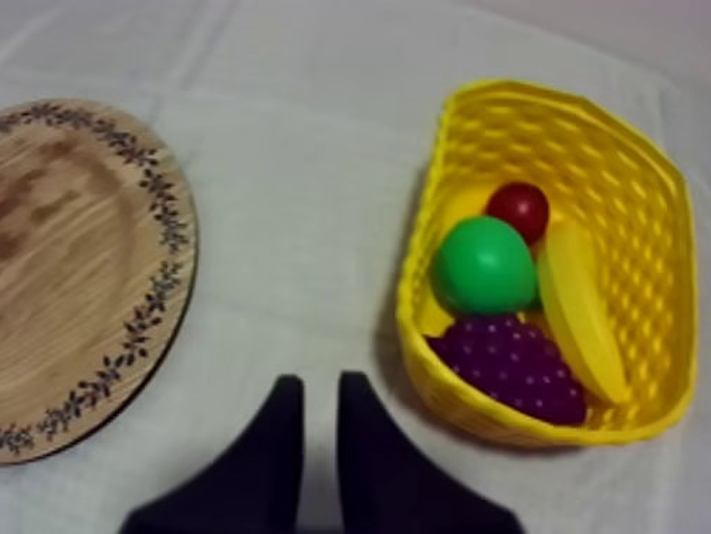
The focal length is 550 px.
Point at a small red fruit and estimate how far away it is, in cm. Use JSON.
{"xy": [520, 208], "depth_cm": 35.8}
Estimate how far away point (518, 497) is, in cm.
31.6
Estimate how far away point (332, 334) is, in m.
0.355
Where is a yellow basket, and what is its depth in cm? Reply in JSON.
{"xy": [645, 185], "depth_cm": 33.5}
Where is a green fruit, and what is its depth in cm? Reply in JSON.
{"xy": [484, 266], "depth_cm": 32.5}
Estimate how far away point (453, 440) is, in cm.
33.0
